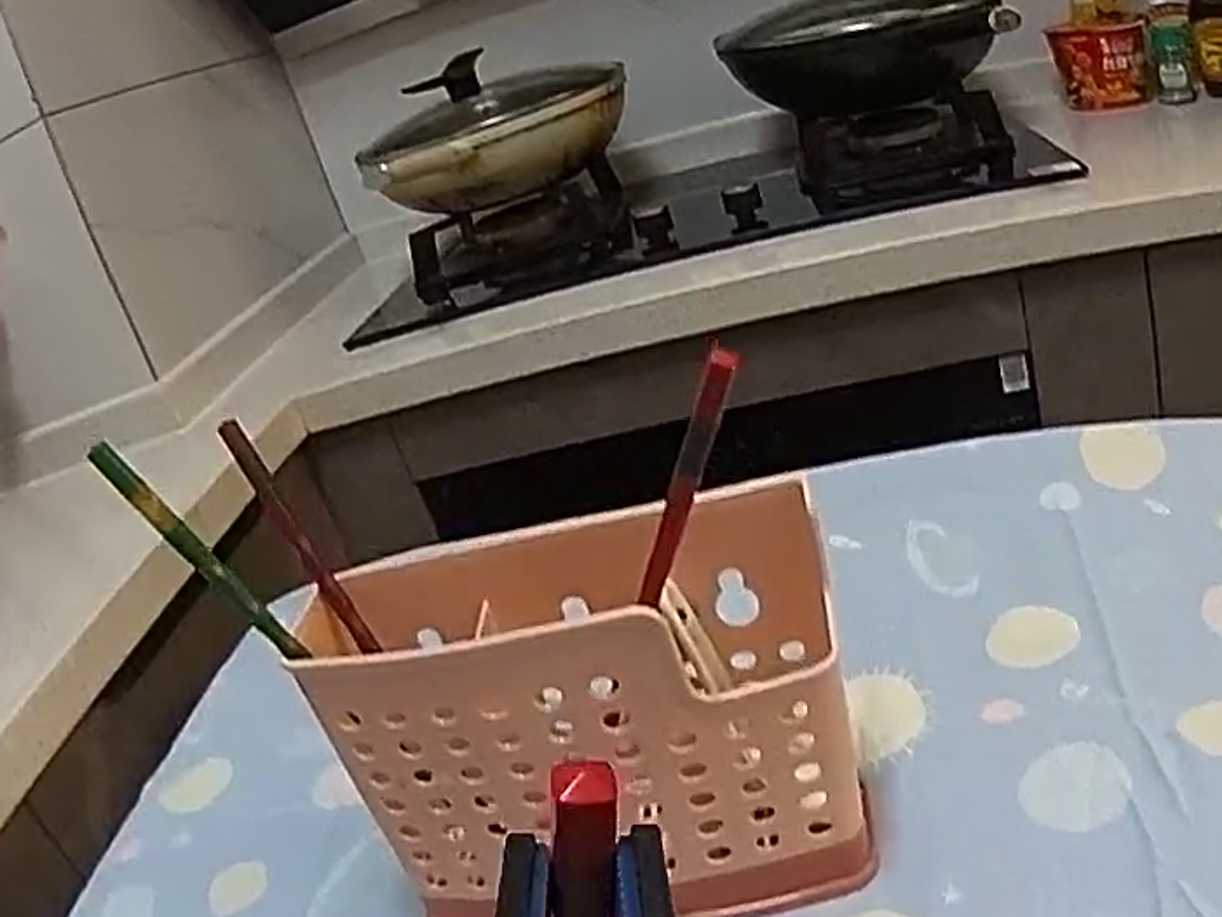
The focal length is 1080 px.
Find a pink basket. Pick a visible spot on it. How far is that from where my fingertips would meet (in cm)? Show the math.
Where the fingertips would meet: at (594, 900), depth ≈ 12.9 cm
Pink basket: at (448, 724), depth ≈ 36.1 cm
Forward = object depth − fingertip depth = 36.1 − 12.9 = 23.2 cm
Right of the fingertips ≈ -4.7 cm
Down from the fingertips ≈ 0.5 cm
Distance = √(forward² + right² + down²) = √(23.2² + (-4.7)² + 0.5²) = 23.7 cm
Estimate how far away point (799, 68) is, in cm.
99.0
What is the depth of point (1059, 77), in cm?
119.2
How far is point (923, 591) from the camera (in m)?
0.533
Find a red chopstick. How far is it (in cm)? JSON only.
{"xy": [234, 433], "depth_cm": 39.6}
